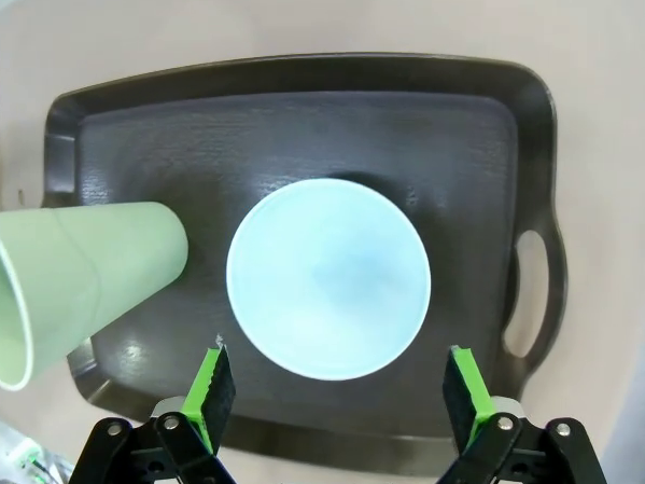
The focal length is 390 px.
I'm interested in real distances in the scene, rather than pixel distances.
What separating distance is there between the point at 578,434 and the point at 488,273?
0.169m

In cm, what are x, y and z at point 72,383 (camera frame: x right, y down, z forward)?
(-28.0, 15.5, 35.4)

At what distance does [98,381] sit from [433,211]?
344mm

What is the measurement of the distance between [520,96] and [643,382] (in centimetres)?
25.7

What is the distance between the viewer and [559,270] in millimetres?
201

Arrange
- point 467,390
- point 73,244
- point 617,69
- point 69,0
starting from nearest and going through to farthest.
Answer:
point 467,390
point 73,244
point 617,69
point 69,0

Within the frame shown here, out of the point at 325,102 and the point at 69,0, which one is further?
the point at 69,0

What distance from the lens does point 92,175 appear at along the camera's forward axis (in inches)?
11.46

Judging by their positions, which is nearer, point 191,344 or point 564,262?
point 564,262

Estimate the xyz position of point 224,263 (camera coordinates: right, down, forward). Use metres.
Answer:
(-0.071, 0.015, 0.278)

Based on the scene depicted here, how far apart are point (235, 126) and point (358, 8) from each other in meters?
0.118

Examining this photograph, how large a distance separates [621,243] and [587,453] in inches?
8.49

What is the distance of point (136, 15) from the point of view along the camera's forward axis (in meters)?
0.263

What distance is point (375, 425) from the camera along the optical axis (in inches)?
10.92

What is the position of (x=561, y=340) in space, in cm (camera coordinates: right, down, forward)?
(17.4, 7.1, 24.2)

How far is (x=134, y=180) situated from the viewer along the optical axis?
28.3 cm

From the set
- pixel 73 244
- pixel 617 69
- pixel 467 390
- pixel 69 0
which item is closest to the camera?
pixel 467 390

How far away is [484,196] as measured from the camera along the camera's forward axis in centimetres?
23.3

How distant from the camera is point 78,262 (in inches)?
6.45

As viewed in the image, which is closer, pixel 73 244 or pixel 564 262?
pixel 73 244

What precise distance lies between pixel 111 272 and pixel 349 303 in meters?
0.132

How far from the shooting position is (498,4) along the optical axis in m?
0.211

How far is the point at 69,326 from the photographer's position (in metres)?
0.153
